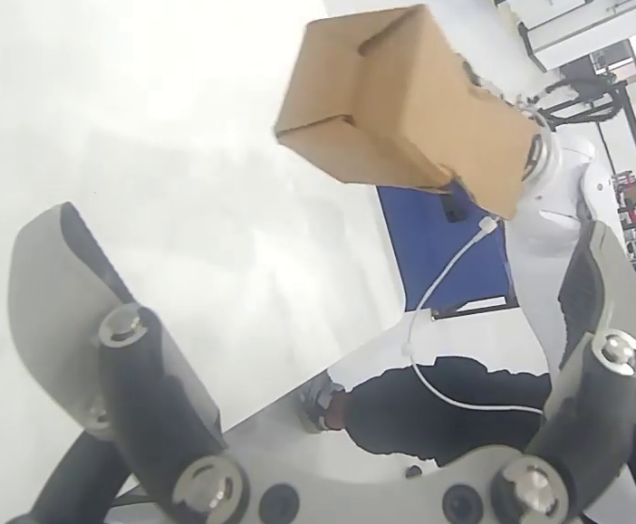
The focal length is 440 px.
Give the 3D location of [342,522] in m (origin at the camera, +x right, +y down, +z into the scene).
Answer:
(0.003, 0.034, 0.060)

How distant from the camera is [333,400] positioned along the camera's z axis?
1.299 meters

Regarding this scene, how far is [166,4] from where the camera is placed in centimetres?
46.7

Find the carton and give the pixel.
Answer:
(403, 109)

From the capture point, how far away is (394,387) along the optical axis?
3.508ft

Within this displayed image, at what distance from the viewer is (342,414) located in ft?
4.084

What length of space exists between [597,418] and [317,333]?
0.480m

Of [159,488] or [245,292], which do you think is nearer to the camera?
[159,488]

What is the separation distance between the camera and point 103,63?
40.1cm

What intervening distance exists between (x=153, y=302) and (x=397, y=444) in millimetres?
837

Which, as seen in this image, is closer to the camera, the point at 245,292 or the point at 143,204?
the point at 143,204

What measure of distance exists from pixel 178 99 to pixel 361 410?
92.0cm

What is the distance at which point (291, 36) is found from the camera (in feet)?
2.053

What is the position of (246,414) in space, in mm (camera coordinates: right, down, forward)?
(-67, 146, 449)

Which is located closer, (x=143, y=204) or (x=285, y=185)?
(x=143, y=204)

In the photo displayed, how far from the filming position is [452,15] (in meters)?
3.494

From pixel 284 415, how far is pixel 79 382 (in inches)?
52.67

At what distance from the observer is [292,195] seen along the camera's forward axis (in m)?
0.559
